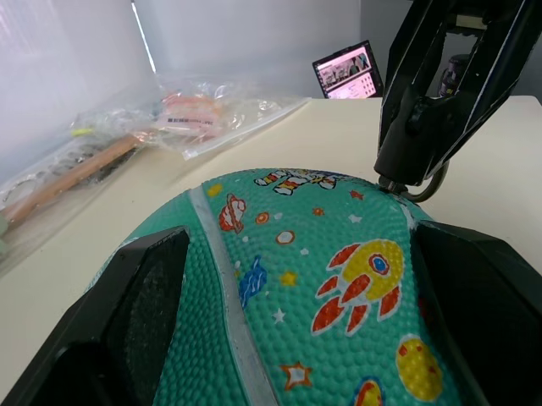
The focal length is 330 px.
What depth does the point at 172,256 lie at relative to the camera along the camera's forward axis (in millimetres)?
90

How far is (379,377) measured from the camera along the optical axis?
0.070 metres

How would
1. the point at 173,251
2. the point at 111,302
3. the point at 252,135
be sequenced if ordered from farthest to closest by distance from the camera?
the point at 252,135
the point at 173,251
the point at 111,302

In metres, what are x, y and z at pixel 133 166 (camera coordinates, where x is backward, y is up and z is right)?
(-0.508, 0.056, -0.209)

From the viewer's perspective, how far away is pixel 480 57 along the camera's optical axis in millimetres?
106

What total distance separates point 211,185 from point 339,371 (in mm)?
79

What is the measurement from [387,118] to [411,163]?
0.020 metres

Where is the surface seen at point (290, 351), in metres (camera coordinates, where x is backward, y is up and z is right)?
(-0.072, -0.033, 0.005)

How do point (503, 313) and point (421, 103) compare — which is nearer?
point (503, 313)

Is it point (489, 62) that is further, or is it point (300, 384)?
point (489, 62)

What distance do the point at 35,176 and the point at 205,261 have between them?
51.6cm

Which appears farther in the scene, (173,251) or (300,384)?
(173,251)

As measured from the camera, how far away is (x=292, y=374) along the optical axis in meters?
0.069

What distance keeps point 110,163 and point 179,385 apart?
0.484 m

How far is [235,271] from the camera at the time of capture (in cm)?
9.1

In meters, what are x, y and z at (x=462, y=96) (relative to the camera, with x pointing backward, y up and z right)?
(-0.103, 0.033, 0.060)

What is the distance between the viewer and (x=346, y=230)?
0.094 metres

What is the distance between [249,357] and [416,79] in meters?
0.107

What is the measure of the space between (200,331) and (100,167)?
473mm

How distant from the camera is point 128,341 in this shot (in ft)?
0.205

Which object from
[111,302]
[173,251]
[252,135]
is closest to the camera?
[111,302]

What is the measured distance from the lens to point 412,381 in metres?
0.071

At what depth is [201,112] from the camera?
1.954ft
